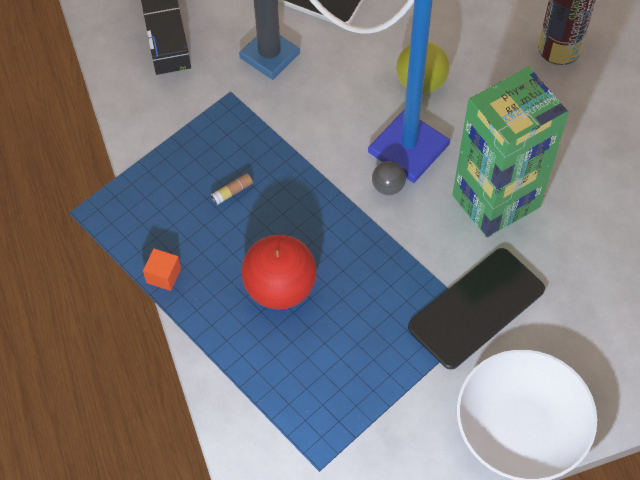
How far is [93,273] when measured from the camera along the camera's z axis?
7.952 feet

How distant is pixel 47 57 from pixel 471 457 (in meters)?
1.710

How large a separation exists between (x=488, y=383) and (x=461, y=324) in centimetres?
7.6

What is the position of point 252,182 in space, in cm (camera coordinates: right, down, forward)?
(-7.9, -6.7, 143.1)

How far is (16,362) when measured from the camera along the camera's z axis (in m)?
2.335

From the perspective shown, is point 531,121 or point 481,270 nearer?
point 531,121

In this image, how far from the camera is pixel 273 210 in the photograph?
142.2 centimetres

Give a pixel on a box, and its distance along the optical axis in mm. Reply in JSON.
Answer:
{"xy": [508, 150], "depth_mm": 1239}

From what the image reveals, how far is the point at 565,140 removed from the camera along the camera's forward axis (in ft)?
4.803

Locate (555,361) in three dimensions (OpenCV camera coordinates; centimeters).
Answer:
(24.8, 12.8, 128.8)

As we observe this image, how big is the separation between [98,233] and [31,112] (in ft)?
4.201

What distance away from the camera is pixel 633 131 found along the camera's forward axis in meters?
1.469

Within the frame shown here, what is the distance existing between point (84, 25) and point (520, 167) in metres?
0.607

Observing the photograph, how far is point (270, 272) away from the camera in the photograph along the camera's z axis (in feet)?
4.272

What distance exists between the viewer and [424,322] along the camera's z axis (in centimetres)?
134.2

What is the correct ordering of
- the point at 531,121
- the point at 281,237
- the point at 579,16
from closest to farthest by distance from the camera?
the point at 531,121, the point at 281,237, the point at 579,16

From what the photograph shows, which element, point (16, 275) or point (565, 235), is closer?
point (565, 235)

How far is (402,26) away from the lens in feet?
5.079

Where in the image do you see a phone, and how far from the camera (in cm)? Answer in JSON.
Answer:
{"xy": [476, 308], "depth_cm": 135.0}
